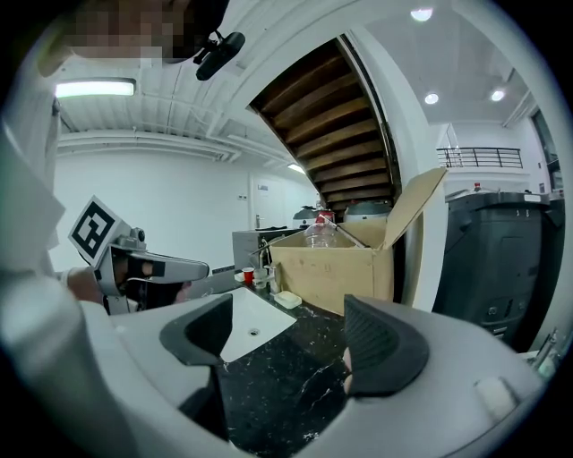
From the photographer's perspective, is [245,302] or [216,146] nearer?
[245,302]

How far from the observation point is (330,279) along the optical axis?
1.505 feet

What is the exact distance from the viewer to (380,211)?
1188mm

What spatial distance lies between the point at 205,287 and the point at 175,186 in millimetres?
2157

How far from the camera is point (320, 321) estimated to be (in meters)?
0.44

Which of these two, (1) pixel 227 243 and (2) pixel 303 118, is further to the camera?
(1) pixel 227 243

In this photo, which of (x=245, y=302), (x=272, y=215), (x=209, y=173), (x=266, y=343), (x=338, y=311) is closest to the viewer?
(x=266, y=343)

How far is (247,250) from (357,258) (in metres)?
0.99

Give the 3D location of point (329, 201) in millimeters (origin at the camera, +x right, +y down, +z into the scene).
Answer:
(883, -538, 2705)

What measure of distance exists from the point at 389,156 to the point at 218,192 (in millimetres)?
3165

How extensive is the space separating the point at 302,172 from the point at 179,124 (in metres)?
3.02

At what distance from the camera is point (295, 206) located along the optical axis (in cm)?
399.6

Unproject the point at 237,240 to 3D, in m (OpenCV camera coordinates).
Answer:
(-0.488, 0.126, 1.303)

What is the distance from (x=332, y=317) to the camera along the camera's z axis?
0.46m

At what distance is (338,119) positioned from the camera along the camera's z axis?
1288mm

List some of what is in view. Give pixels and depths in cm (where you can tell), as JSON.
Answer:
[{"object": "open cardboard box", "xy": [330, 268], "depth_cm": 44.9}, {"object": "clear plastic bottle", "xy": [320, 230]}]

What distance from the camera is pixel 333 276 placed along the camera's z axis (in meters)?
0.45

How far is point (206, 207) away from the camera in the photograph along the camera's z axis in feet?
7.55
